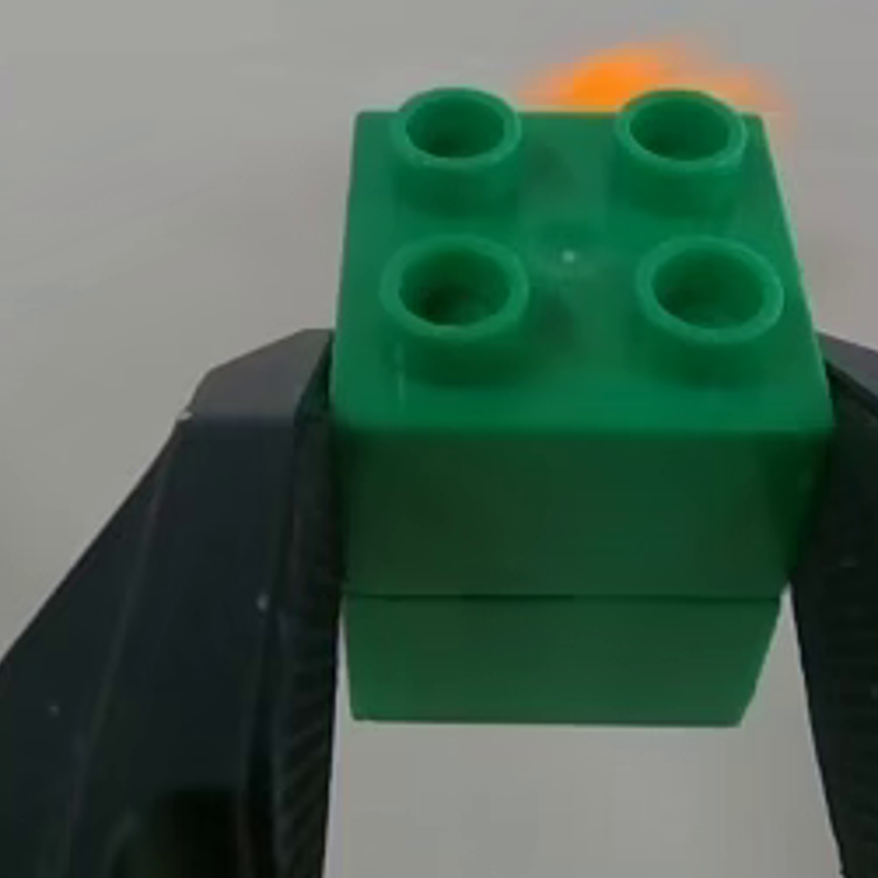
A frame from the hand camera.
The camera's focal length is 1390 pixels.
1. how far away is the green cube from the camera in this shot
Roughly 3 inches.
2. How long would the green cube be if I held it up to a ruler?
Roughly 2 inches.
3. Is the breadth of the green cube smaller than 2 inches? (Y/N)
Y.
